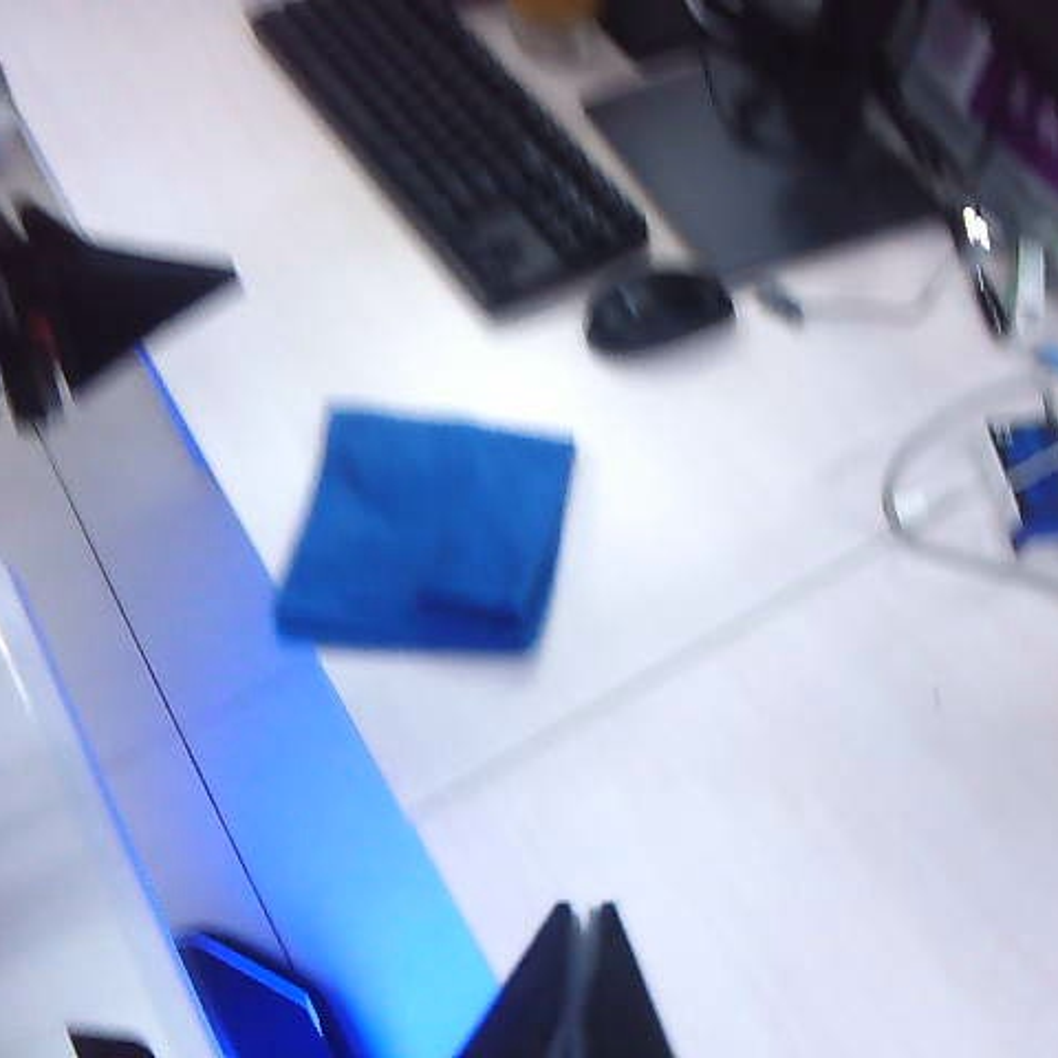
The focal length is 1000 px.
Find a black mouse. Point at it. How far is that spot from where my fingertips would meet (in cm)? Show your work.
Where the fingertips would meet: pixel (582, 916), depth ≈ 9.6 cm
Black mouse: pixel (642, 314), depth ≈ 68.0 cm
Forward = object depth − fingertip depth = 68.0 − 9.6 = 58.4 cm
Right of the fingertips ≈ -1.4 cm
Down from the fingertips ≈ -18.1 cm
Distance = √(forward² + right² + down²) = √(58.4² + (-1.4)² + (-18.1)²) = 61.2 cm
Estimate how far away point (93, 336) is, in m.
0.417
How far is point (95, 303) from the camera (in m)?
0.414
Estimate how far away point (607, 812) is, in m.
0.537
